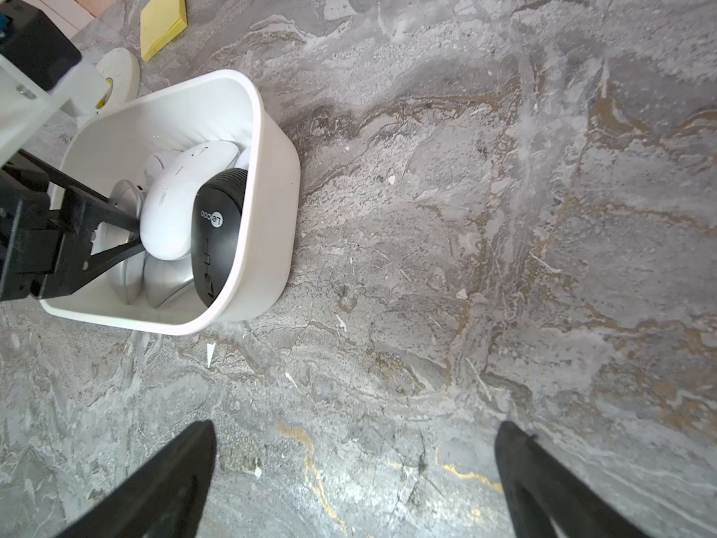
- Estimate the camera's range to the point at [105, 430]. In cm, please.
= 29.1
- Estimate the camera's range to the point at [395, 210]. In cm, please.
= 20.6
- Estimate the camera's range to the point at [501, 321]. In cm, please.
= 17.0
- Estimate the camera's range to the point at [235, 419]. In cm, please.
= 23.2
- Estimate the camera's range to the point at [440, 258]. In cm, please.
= 18.9
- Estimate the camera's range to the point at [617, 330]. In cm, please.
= 14.9
